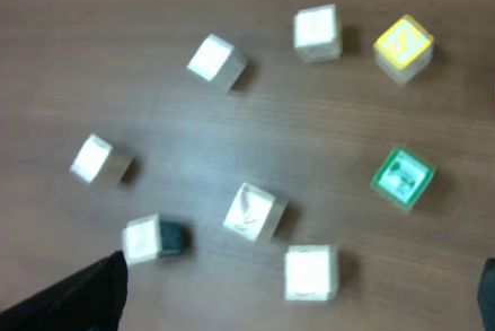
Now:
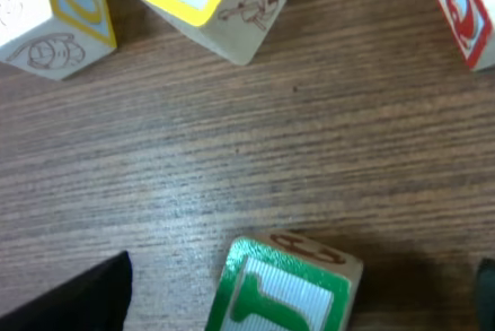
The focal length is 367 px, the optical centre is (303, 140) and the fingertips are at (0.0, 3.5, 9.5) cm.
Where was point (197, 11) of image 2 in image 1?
[400, 63]
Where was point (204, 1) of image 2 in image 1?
[403, 60]
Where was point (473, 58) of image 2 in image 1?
out of view
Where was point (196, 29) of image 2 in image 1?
[395, 69]
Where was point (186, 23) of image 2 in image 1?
[394, 65]
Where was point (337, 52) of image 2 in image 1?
[446, 93]
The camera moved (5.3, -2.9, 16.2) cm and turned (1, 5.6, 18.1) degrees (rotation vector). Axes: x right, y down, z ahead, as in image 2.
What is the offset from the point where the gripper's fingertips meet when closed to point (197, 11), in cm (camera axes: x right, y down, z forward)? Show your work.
Match in image 1: (400, 63)
Lens distortion: small
Without the rotation = (400, 63) rotated by (-1, -5.6, -18.1) degrees = (336, 51)
Parallax in x = 336 - 197 = 139 px
Pixels from centre = 336 - 303 = 33 px
Depth = (focal length * move right - pixels from centre * move ahead) / parallax = (367 * 5.3 - 33 * 16.2) / 139 = (1945.1 - 534.6) / 139 = 1410.5 / 139 = 10.1 cm
Right of the camera = (x - centre x) * depth / focal length = (197 - 303) * 10.1 / 367 = -2.9 cm
Down from the camera = (y - centre y) * depth / focal length = (11 - 140) * 10.1 / 367 = -3.6 cm
From the fingertips = (right, down, depth) - fingertips = (-2.9, -3.6, 10.1) - (0.0, 3.5, 9.5) = (-2.9, -7.1, 0.6) cm
Between the fingers? no
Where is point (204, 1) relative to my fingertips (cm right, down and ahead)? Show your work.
Match in image 1: (403, 60)
Lens distortion: small
Without the rotation = (403, 60) rotated by (-1, -5.6, -18.1) degrees = (338, 47)
Parallax in x = 338 - 204 = 134 px
Pixels from centre = 338 - 303 = 35 px
Depth = (focal length * move right - pixels from centre * move ahead) / parallax = (367 * 5.3 - 35 * 16.2) / 134 = (1945.1 - 567) / 134 = 1378.1 / 134 = 10.3 cm
Right of the camera = (x - centre x) * depth / focal length = (204 - 303) * 10.3 / 367 = -2.8 cm
Down from the camera = (y - centre y) * depth / focal length = (1 - 140) * 10.3 / 367 = -3.9 cm
From the fingertips = (right, down, depth) - fingertips = (-2.8, -3.9, 10.3) - (0.0, 3.5, 9.5) = (-2.8, -7.4, 0.8) cm
Between the fingers? no
